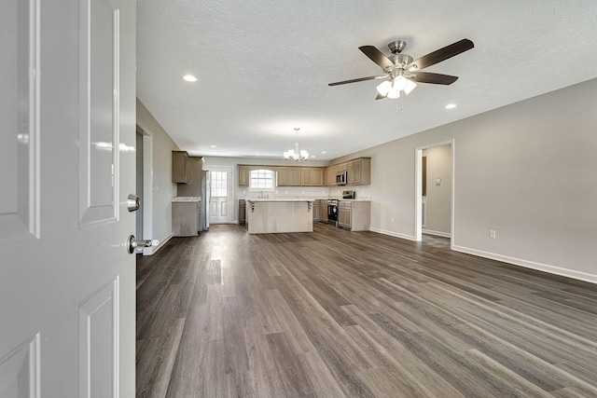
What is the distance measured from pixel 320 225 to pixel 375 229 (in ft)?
6.74

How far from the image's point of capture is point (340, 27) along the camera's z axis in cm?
211

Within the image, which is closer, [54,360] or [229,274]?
[54,360]

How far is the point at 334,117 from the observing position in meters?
4.55

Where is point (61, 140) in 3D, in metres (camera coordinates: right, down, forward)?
(-0.50, -0.12, 0.54)

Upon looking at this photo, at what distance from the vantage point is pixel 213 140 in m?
6.36

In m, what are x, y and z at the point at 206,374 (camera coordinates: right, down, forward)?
(-0.52, 0.99, 1.46)

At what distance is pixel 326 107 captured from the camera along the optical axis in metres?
4.01

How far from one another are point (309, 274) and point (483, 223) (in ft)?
10.3

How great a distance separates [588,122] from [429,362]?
3644 millimetres

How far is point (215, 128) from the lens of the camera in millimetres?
5242

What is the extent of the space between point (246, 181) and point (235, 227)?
71.6 inches

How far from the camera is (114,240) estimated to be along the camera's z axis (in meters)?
0.78

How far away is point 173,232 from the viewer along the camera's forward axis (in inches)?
242

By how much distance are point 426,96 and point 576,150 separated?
190 cm

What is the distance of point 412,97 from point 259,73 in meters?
2.16

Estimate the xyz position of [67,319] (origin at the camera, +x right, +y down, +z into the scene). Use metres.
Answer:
(-0.49, 0.26, 0.56)

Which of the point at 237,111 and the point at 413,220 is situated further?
the point at 413,220

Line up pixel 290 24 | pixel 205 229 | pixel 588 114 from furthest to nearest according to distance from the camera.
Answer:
1. pixel 205 229
2. pixel 588 114
3. pixel 290 24

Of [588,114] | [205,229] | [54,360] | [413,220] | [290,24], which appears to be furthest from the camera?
[205,229]

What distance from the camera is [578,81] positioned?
3.13 metres

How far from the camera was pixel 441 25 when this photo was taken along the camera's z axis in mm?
2100
